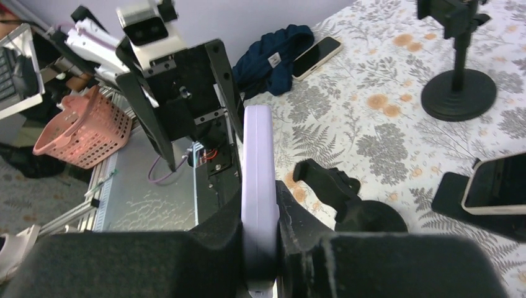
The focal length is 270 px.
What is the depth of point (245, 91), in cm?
76.5
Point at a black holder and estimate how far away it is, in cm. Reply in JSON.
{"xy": [459, 92], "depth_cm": 46.5}
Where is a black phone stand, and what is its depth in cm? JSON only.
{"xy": [507, 226], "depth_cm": 35.4}
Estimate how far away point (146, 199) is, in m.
0.745
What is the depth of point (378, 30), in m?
0.664
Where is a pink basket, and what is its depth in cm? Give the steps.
Location: (86, 133)
Opposite edges: (68, 162), (107, 99)
Apparent size = √((107 - 68)² + (162 - 99)²) = 74 px
Real size ≈ 26.0 cm
Depth = focal length × real size / apparent size = 270 × 26.0 / 74 = 94.9 cm
